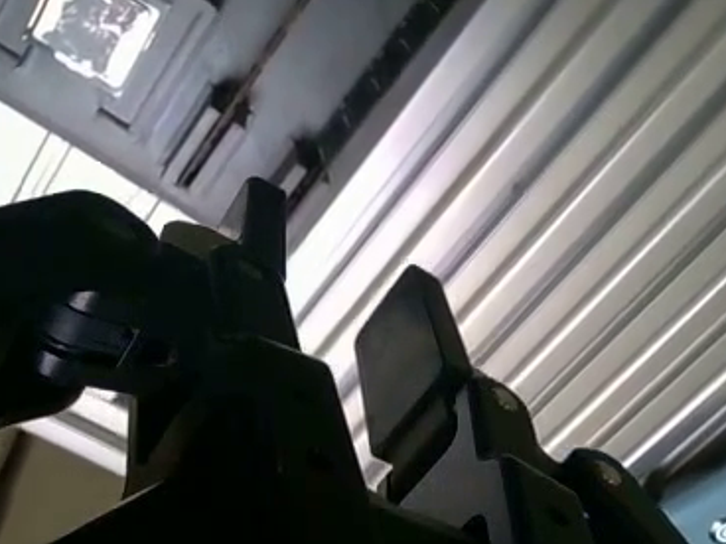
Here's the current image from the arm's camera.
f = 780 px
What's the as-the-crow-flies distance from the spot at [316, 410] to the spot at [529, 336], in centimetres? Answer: 27.0
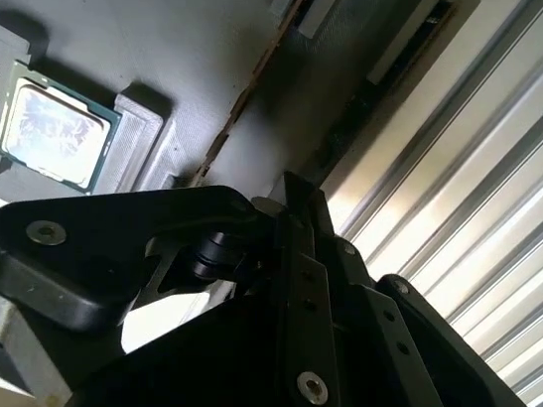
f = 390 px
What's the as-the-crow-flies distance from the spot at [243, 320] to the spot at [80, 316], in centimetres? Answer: 3.1
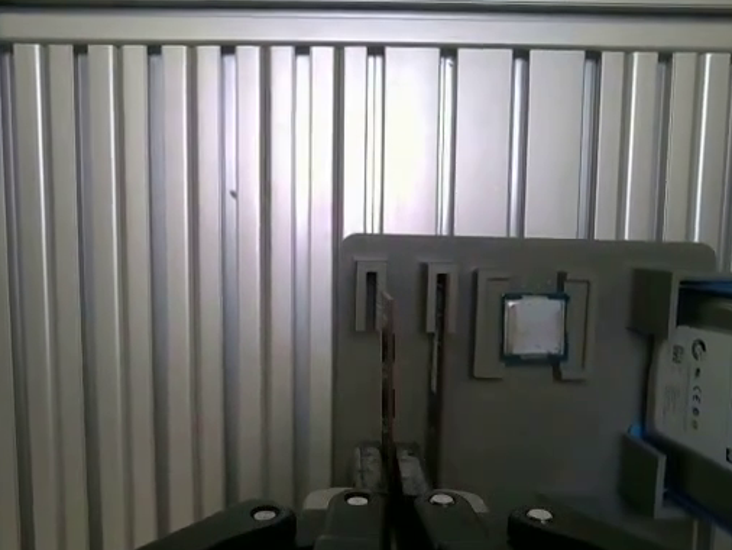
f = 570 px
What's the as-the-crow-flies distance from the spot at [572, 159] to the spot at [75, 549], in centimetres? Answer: 35.8
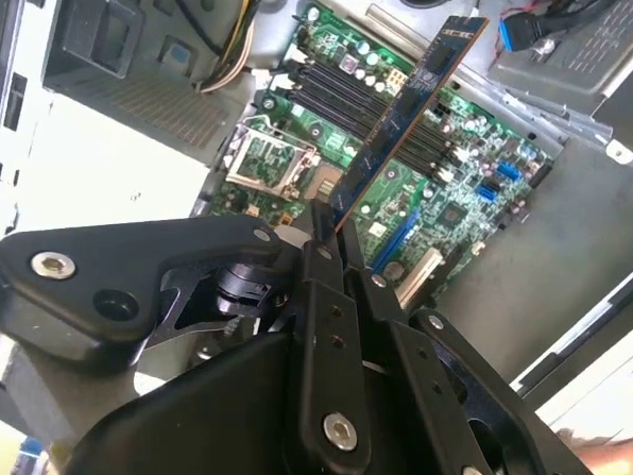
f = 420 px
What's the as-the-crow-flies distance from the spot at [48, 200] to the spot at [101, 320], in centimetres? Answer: 18.3
